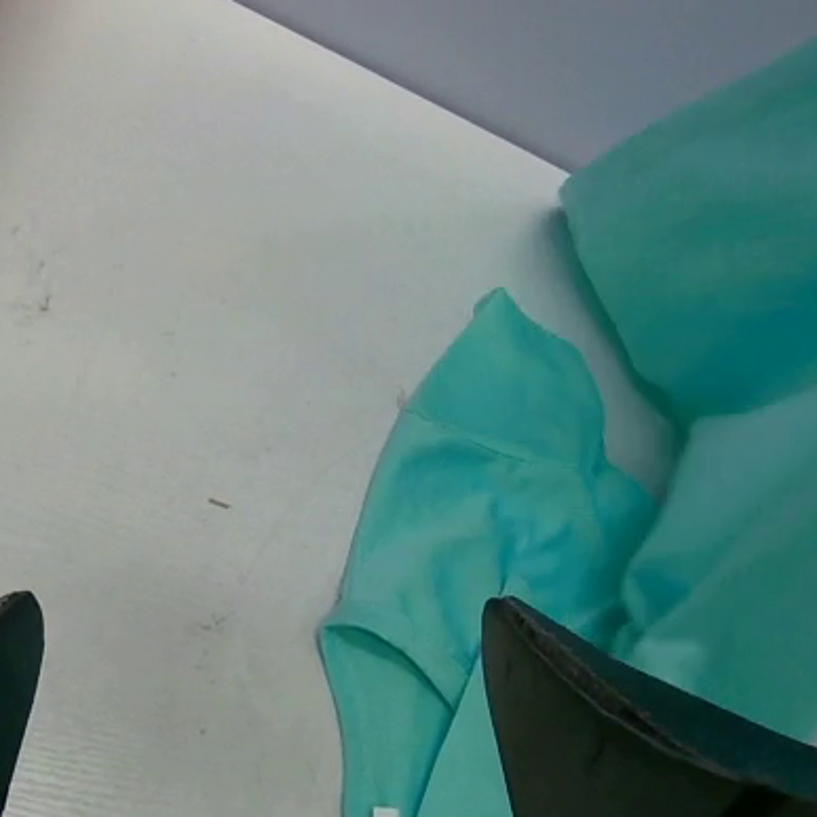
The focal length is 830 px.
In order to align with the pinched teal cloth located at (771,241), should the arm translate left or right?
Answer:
right
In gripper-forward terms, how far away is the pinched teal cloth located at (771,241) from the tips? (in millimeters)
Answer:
about 292 mm
